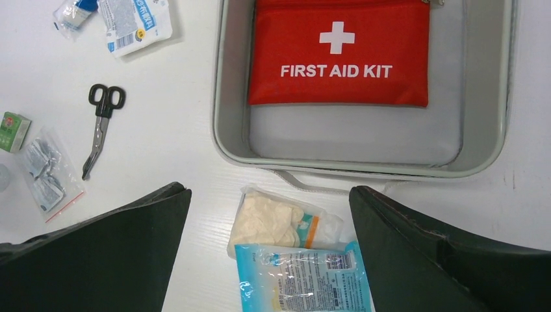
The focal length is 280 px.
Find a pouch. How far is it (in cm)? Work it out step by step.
Pixel: (341, 49)
Endpoints: (253, 51), (427, 53)
Apparent span = sqrt((427 - 253)**2 + (53 - 51)**2) = 174 px
True span ~ 18.3 cm
Distance = focal length * true span / apparent span = 280 * 18.3 / 174 = 29.4 cm
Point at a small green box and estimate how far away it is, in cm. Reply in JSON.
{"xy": [14, 127], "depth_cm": 43.1}
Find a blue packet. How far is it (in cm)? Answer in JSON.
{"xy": [297, 279], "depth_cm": 31.3}
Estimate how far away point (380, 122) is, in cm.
30.4
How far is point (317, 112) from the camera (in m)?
0.321
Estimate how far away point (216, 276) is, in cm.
35.5
